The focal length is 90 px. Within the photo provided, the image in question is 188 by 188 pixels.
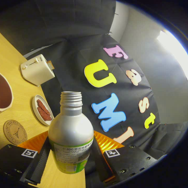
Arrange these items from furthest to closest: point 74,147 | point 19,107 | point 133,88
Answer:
1. point 133,88
2. point 19,107
3. point 74,147

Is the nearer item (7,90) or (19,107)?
(7,90)

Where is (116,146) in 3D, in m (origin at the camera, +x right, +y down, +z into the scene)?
(0.034, 0.073, 0.085)

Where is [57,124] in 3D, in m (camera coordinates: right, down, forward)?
(-0.040, 0.041, 0.087)

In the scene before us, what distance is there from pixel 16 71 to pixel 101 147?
1.675ft

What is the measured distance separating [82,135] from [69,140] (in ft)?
0.051

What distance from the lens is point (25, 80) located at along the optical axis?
0.356 metres

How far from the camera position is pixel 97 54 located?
91.4cm

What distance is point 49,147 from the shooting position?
3.49 inches

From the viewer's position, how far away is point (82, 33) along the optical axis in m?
0.892

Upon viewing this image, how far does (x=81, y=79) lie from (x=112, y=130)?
631 millimetres

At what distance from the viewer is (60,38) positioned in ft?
2.604

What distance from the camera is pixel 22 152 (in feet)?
0.135

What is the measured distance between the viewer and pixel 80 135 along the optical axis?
0.085 meters

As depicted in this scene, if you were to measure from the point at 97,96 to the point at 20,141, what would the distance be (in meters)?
0.702

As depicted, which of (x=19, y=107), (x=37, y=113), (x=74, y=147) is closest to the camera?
(x=74, y=147)

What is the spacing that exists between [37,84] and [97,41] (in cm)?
103.7

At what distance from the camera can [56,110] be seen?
650 millimetres

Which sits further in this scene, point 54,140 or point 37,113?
point 37,113

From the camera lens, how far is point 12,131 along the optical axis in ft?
0.386

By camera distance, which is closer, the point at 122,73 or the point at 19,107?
the point at 19,107

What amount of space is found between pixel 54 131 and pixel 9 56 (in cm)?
52.9

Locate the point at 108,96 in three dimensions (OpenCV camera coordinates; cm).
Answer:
(14.0, 2.6, 81.3)
